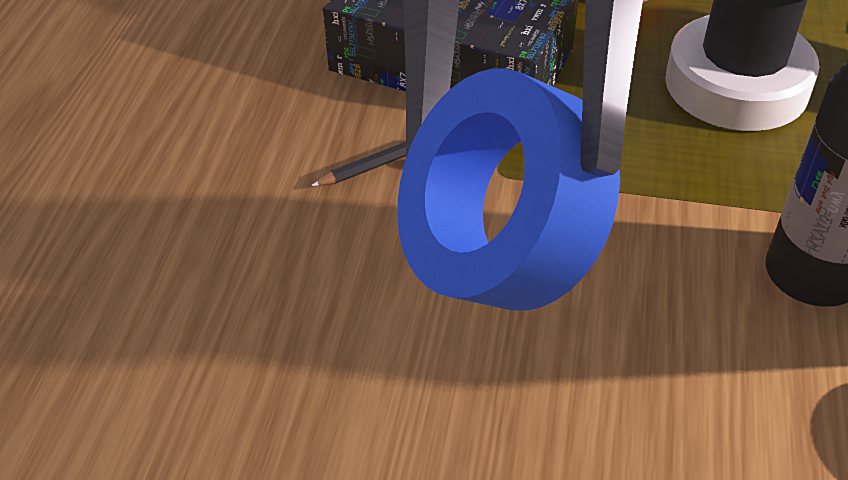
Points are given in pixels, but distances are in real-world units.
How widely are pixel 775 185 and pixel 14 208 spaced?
51.7cm

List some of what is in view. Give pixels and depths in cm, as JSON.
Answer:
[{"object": "pencil", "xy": [363, 165], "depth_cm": 68.8}]

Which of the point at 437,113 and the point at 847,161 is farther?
the point at 847,161

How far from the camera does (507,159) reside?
2.304 feet

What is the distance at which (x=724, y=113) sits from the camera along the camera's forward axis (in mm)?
708

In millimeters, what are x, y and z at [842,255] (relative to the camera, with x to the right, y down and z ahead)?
(241, 9, 576)

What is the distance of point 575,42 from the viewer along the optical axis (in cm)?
79.4

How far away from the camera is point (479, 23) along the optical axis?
71.4 cm

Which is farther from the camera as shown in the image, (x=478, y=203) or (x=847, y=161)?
(x=847, y=161)

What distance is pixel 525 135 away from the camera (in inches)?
8.36

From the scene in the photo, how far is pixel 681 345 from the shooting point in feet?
1.942

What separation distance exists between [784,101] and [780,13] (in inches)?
2.52

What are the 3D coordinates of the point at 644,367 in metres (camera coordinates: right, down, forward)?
(0.128, 0.074, 0.582)

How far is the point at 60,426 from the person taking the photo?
0.559m

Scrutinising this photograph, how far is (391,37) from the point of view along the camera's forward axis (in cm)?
72.2

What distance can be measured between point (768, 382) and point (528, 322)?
0.142 metres

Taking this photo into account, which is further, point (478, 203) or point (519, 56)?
point (519, 56)

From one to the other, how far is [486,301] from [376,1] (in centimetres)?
54.9
